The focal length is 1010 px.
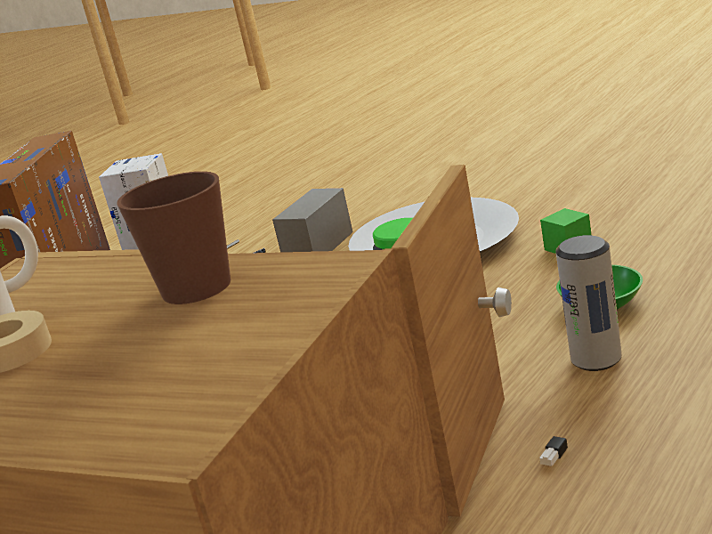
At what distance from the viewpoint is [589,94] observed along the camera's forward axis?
198.4cm

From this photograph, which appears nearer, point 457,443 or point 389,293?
point 389,293

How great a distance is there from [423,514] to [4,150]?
2.094 metres

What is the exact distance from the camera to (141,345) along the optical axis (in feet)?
2.307

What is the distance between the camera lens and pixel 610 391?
3.290 feet

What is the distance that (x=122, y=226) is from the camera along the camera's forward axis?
137.3 centimetres

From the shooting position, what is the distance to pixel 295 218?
144.1 centimetres

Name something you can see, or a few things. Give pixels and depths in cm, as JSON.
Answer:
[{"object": "cube", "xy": [563, 228], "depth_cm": 129.6}, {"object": "plug", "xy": [554, 450], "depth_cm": 91.5}]

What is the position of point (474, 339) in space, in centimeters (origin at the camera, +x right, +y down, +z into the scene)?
(11.0, 6.7, 93.0)

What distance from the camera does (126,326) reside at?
0.740 m

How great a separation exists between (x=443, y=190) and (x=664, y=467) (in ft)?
1.009

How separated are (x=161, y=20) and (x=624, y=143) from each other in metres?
3.138

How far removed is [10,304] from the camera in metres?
0.790

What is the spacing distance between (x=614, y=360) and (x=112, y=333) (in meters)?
0.540

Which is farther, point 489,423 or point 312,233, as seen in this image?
point 312,233

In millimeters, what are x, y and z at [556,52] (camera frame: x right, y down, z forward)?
(470, -502, 2362)

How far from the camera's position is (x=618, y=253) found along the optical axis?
1.292 m

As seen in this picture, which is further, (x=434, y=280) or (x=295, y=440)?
(x=434, y=280)
